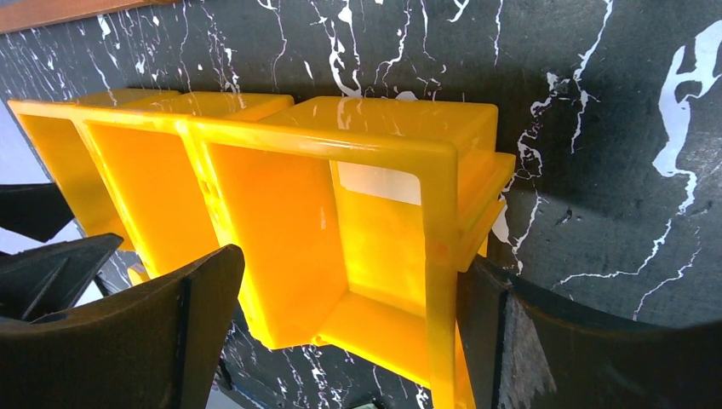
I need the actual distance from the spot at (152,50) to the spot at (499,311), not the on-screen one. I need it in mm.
310 millimetres
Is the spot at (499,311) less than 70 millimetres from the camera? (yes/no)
no
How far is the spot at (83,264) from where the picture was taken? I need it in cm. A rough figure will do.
28 centimetres
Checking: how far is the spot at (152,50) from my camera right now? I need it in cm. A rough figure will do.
28 centimetres
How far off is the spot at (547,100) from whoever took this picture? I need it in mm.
148 millimetres
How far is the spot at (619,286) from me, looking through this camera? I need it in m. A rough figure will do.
0.17 metres
